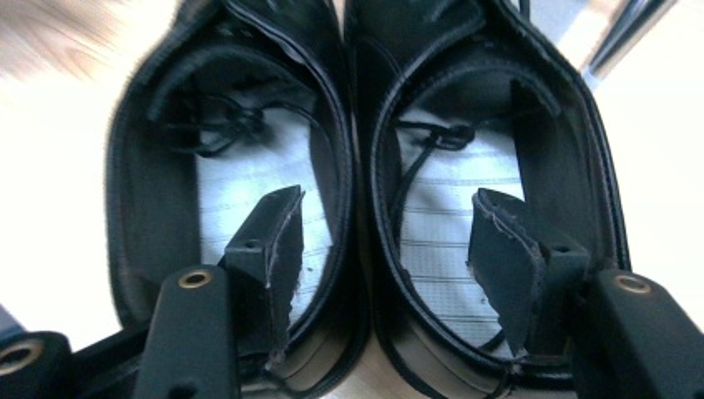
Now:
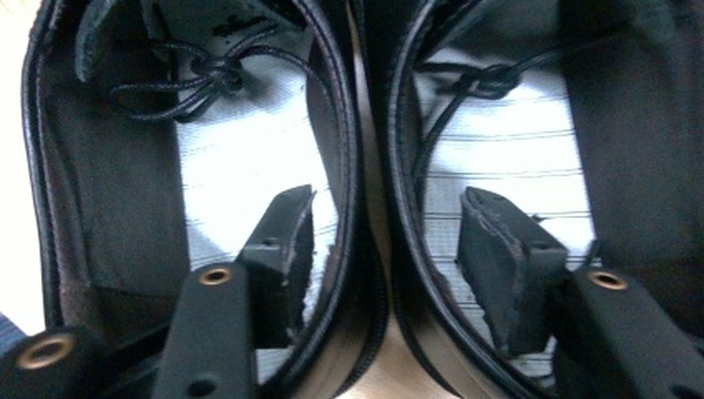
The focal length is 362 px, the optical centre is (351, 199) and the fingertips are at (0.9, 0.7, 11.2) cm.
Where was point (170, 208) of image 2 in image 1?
[190, 226]
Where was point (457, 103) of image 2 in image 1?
[427, 153]
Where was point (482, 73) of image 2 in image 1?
[446, 131]
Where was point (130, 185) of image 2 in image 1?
[165, 204]
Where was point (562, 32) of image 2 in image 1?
[509, 103]
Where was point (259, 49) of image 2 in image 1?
[278, 103]
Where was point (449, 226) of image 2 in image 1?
[421, 252]
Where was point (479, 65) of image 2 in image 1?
[444, 125]
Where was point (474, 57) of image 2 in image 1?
[440, 119]
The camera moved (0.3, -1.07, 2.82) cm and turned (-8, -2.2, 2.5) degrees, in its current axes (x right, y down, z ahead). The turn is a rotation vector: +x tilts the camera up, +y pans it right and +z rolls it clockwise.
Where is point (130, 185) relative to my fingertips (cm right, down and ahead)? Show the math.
Same point in image 1: (165, 204)
Lens distortion: small
Corrected for the turn = (165, 204) rotated by (8, 2.2, -2.5) degrees = (180, 161)
Shift in x = 180 - 130 = 50 px
Pixels from centre = 180 - 351 = -171 px
Depth = (focal length * move right - pixels from centre * move ahead) / shift = (362 * 0.3 - (-171) * 2.82) / 50 = (108.6 - (-482.22)) / 50 = 590.82 / 50 = 11.8 cm
Right of the camera = (x - centre x) * depth / focal length = (130 - 351) * 11.8 / 362 = -7.2 cm
Down from the camera = (y - centre y) * depth / focal length = (185 - 199) * 11.8 / 362 = -0.5 cm
From the fingertips = (right, down, depth) - fingertips = (-7.2, -0.5, 11.8) - (0.9, 0.7, 11.2) = (-8.1, -1.2, 0.6) cm
Between the fingers? no
